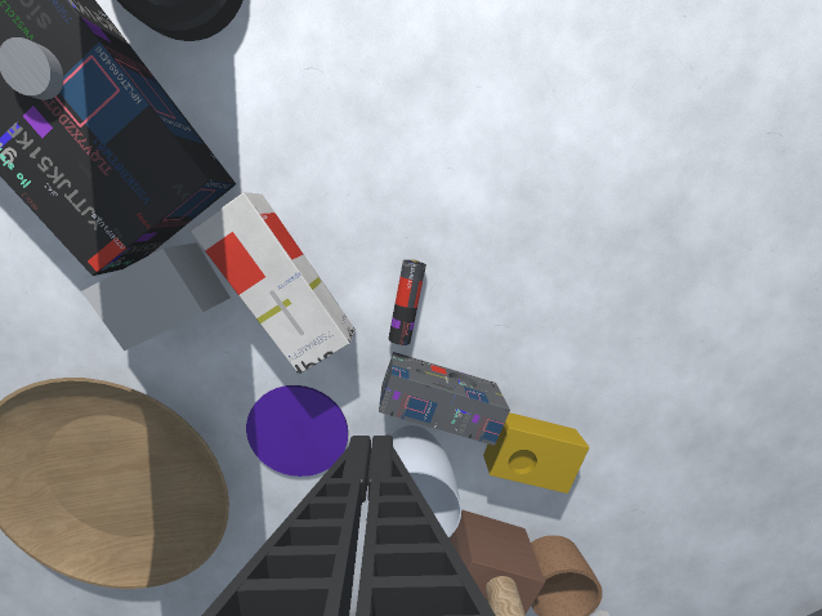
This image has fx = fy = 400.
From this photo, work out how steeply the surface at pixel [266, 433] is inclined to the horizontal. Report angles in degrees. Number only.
0

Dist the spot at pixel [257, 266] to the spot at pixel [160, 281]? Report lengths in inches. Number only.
2.6

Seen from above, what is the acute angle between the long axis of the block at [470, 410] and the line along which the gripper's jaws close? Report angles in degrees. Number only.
19

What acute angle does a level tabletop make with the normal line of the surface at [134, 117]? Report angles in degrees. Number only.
90

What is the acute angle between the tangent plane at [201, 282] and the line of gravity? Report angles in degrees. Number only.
0

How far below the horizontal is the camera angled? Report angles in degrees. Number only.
76

